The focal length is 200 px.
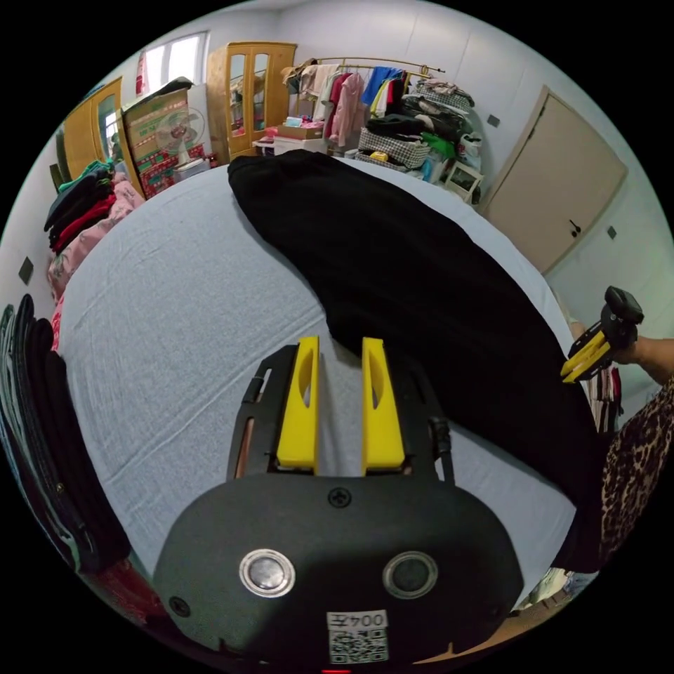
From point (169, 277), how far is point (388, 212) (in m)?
0.330

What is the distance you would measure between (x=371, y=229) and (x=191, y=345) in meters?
0.257

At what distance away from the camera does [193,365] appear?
14.9cm

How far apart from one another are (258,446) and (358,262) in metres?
0.205

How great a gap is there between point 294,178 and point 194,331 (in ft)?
1.037

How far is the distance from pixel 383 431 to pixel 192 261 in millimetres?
276

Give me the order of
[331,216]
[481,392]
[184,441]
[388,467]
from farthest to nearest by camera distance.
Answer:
[331,216]
[481,392]
[184,441]
[388,467]

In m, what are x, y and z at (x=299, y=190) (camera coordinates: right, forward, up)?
(-0.065, 0.261, 0.249)

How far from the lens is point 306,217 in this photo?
0.236 m

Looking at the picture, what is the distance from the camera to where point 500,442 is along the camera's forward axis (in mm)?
162

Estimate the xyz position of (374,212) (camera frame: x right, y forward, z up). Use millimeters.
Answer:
(54, 264, 203)

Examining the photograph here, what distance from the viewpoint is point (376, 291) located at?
0.200 metres

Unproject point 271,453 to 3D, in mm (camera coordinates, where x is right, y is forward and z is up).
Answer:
(-24, 62, -39)

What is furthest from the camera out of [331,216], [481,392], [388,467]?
[331,216]

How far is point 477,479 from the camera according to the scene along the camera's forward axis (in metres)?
0.150

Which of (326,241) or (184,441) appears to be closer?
(184,441)

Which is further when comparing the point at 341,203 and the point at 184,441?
the point at 341,203

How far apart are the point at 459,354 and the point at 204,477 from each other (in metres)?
0.264

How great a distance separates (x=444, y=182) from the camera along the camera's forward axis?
4.114ft

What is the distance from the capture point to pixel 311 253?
0.212 meters

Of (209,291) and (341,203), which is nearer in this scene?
(209,291)

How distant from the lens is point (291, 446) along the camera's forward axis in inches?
2.56

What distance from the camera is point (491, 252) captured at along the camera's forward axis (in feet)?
1.046
